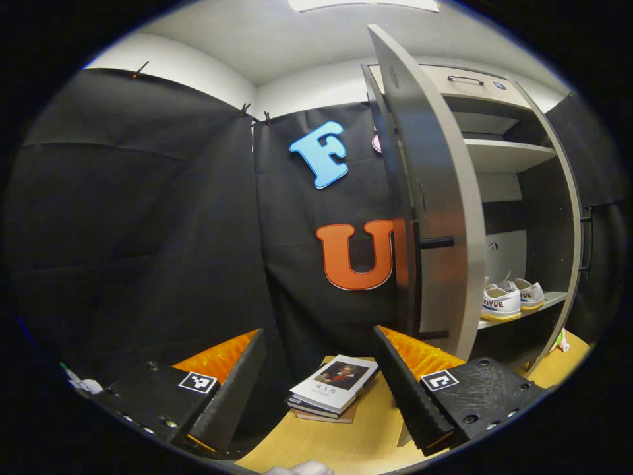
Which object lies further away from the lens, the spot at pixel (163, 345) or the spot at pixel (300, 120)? the spot at pixel (300, 120)
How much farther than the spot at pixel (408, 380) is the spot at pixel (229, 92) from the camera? 72.2 cm
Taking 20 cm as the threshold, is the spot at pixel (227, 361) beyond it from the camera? no
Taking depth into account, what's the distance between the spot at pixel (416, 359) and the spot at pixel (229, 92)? 129.3 cm
